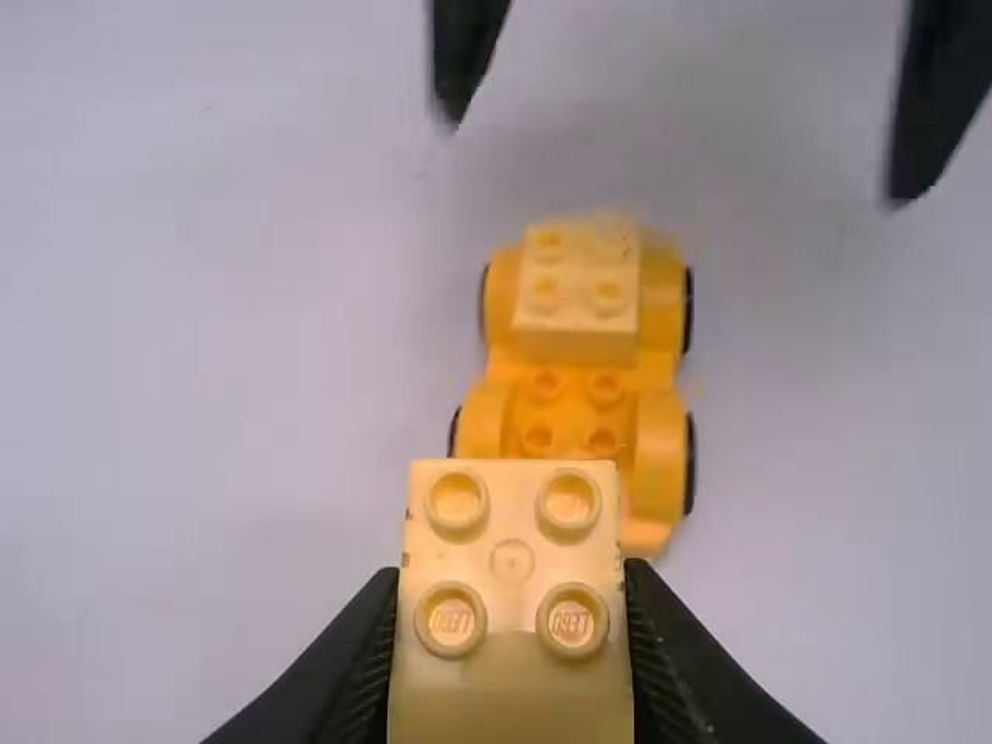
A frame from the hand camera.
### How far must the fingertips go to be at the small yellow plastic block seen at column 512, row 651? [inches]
around 0.6in

